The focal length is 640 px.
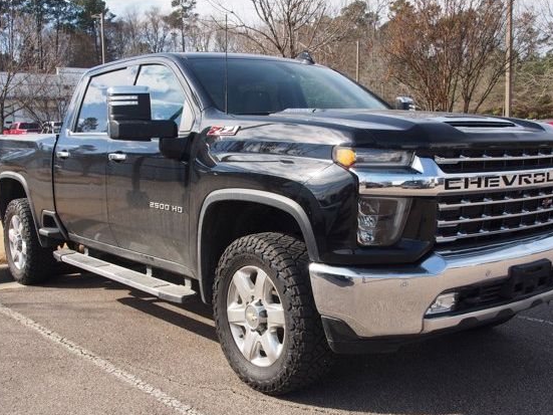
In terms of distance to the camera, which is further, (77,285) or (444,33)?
(444,33)

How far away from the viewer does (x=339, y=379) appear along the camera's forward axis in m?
3.87

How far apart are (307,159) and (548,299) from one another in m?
1.65

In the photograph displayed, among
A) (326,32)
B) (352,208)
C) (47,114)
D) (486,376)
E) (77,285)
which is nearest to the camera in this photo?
(352,208)

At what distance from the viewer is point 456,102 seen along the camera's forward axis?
1738cm

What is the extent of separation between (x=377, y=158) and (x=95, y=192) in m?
2.74

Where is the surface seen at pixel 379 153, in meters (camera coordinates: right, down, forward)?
(0.51, -0.27, 3.15)

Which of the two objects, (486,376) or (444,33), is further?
(444,33)

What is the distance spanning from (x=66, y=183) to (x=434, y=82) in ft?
29.1

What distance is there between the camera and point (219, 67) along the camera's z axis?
4.55m

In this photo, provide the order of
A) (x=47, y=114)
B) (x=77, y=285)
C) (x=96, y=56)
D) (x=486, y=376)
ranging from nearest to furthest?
(x=486, y=376), (x=77, y=285), (x=47, y=114), (x=96, y=56)

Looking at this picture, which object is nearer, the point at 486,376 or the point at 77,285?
the point at 486,376

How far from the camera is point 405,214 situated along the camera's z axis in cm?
312

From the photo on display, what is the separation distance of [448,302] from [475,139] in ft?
2.82

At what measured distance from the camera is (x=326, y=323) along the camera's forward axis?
10.5 ft

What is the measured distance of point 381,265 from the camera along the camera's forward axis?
3.13 m

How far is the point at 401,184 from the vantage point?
122 inches

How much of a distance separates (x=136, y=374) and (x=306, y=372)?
1.23 meters

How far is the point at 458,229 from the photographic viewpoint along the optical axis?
329 centimetres

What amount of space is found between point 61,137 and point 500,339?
403cm

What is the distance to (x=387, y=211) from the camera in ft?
10.2

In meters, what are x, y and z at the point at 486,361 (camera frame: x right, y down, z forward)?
(1.37, 1.01, 4.15)

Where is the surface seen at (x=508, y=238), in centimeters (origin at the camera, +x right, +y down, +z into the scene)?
(131, 18, 358)
